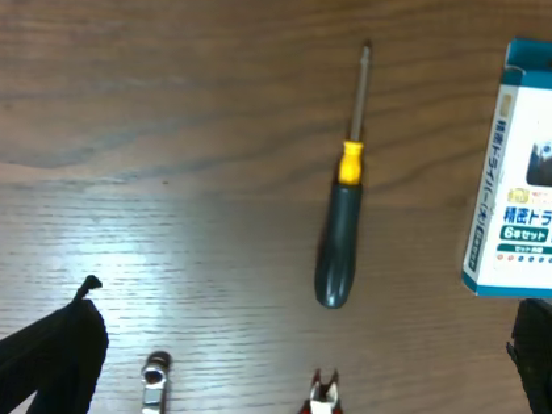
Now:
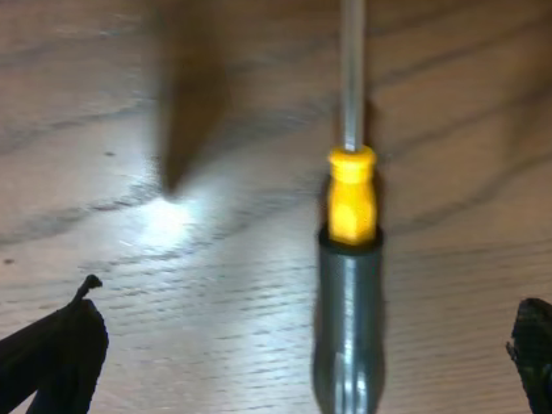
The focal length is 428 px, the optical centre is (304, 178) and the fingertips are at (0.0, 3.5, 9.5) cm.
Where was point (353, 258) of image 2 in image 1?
[350, 189]
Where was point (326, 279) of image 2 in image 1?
[334, 202]
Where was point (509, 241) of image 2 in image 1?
[421, 205]
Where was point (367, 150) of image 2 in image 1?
[360, 142]
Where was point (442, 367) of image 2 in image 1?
[384, 281]
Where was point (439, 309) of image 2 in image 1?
[384, 243]
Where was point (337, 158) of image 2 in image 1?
[347, 142]
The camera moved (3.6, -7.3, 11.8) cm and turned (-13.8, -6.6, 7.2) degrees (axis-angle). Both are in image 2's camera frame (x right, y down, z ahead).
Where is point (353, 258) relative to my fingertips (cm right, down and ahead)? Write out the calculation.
In image 1: (350, 189)
Lens distortion: small
Without the rotation = (350, 189) rotated by (13.8, 6.6, -7.2) degrees = (397, 74)
Disparity in y = 74 - 258 = -184 px
Pixels from centre = 74 - 178 = -104 px
Depth = (focal length * move down - pixels from centre * move ahead) / disparity = (428 * (-7.3) - (-104) * 11.8) / (-184) = (-3124.4 - (-1227.2)) / (-184) = -1897.2 / (-184) = 10.3 cm
Right of the camera = (x - centre x) * depth / focal length = (353 - 304) * 10.3 / 428 = 1.2 cm
Down from the camera = (y - centre y) * depth / focal length = (258 - 178) * 10.3 / 428 = 1.9 cm
Offset = (right, down, depth) - fingertips = (1.2, 1.9, 10.3) - (0.0, 3.5, 9.5) = (1.2, -1.6, 0.8) cm
Between the fingers? maybe
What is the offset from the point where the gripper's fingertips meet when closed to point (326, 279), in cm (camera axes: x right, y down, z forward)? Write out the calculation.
In image 1: (334, 202)
Lens distortion: small
Without the rotation = (334, 202) rotated by (13.8, 6.6, -7.2) degrees = (381, 90)
Disparity in y = 90 - 279 = -189 px
Pixels from centre = 90 - 178 = -88 px
Depth = (focal length * move down - pixels from centre * move ahead) / disparity = (428 * (-7.3) - (-88) * 11.8) / (-189) = (-3124.4 - (-1038.4)) / (-189) = -2086 / (-189) = 11.0 cm
Right of the camera = (x - centre x) * depth / focal length = (326 - 304) * 11.0 / 428 = 0.6 cm
Down from the camera = (y - centre y) * depth / focal length = (279 - 178) * 11.0 / 428 = 2.6 cm
Offset = (right, down, depth) - fingertips = (0.6, 2.6, 11.0) - (0.0, 3.5, 9.5) = (0.6, -0.9, 1.5) cm
Between the fingers? no
